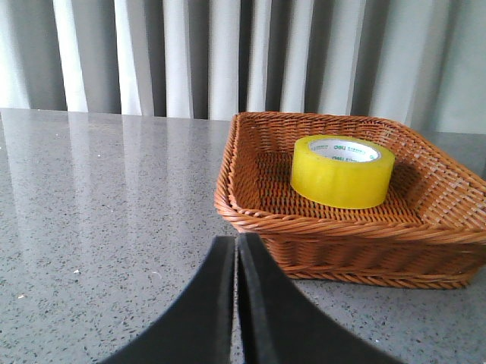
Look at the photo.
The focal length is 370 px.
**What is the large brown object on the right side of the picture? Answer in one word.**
Basket

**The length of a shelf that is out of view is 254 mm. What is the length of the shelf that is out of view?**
The shelf is 254 mm long.

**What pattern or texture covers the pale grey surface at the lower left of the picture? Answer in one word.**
Speckled

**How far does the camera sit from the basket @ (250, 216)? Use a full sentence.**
Relative to the camera, the basket @ (250, 216) sits at a depth of 0.27 m.

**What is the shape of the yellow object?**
The yellow object is round, like a short cylinder.

